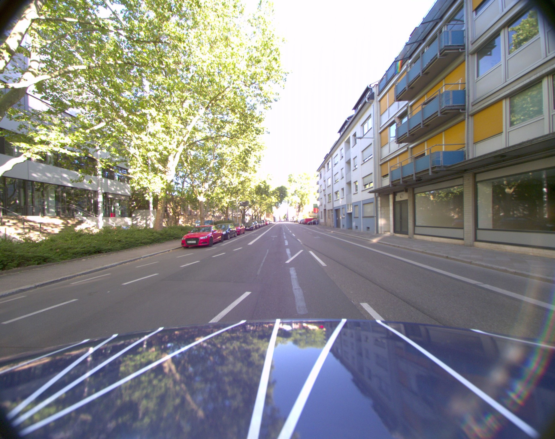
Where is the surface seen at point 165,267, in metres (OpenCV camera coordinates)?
(-4.44, 1.80, 7.64)

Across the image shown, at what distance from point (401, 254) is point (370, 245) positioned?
3.17 m

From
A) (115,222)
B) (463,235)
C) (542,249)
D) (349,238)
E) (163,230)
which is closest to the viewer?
(542,249)

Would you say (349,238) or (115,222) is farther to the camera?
(115,222)

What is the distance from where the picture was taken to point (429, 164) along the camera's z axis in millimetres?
9509

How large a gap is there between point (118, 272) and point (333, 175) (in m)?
30.6

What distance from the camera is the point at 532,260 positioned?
6661 millimetres

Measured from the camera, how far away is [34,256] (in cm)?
710

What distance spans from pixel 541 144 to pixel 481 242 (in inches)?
175

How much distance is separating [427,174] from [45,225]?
79.1 feet

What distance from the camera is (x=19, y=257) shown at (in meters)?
6.59

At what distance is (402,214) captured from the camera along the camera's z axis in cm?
1406

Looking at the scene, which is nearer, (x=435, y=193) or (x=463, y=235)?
(x=463, y=235)

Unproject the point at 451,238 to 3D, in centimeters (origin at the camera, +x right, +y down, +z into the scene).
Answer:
(894, 89, 1008)

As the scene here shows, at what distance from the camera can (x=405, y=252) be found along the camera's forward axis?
9742 millimetres

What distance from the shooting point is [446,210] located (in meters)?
12.8

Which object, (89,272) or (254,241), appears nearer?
(89,272)

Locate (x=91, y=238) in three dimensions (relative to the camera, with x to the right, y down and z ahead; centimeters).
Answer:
(-1035, 89, 1075)

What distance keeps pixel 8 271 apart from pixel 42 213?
1872 cm

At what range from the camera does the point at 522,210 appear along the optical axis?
12.7 meters

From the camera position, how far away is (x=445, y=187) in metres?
10.4

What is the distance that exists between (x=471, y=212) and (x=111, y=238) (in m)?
18.7

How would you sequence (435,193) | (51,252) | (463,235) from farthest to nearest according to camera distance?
(435,193) → (463,235) → (51,252)
